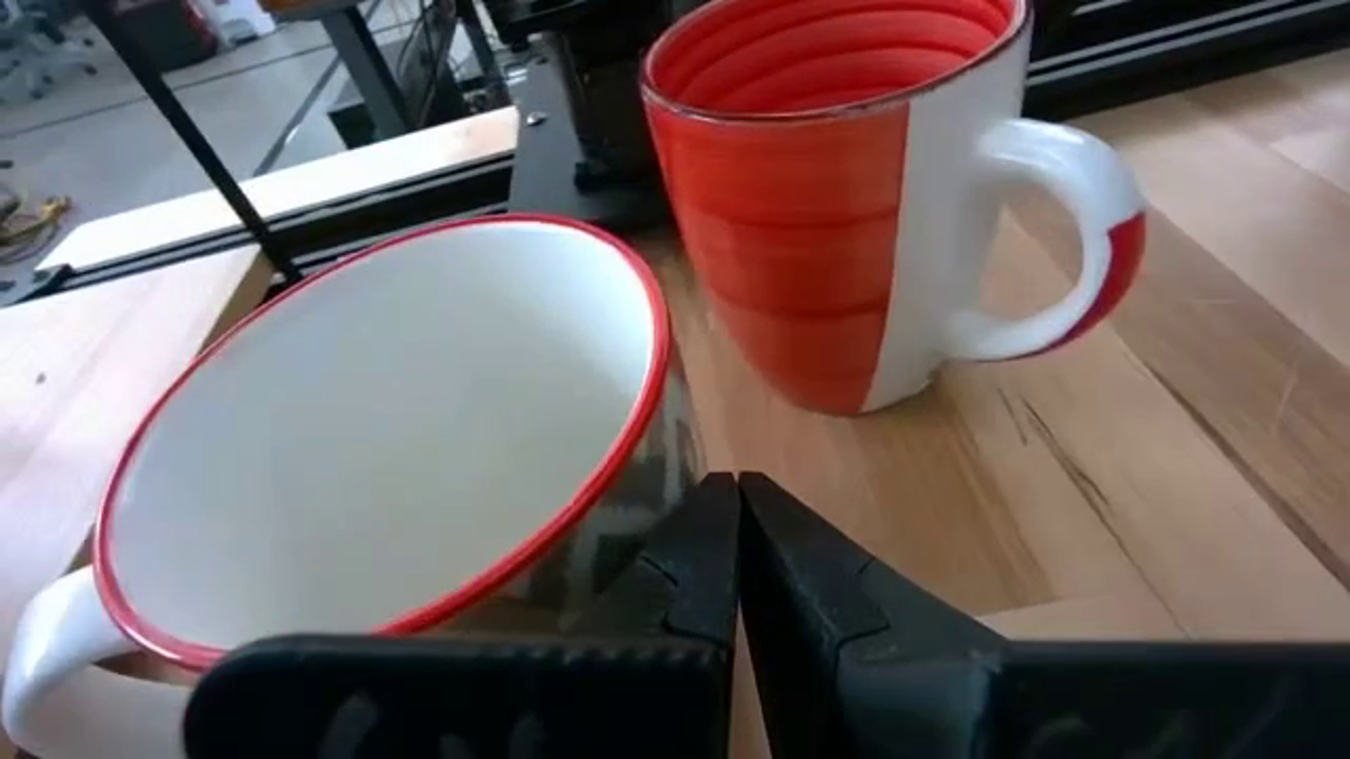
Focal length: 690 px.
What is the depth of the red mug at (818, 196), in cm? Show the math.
Actual size ≈ 8.3 cm
Opposite edges: (684, 243), (1039, 121)
Size in the image = sqrt((1039 - 684)^2 + (243 - 121)^2) = 375 px
Distance = focal length * actual size / size in the image = 690 * 8.3 / 375 = 15.3 cm
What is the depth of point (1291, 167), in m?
0.242
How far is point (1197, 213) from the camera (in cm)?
23.6
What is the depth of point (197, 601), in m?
0.097
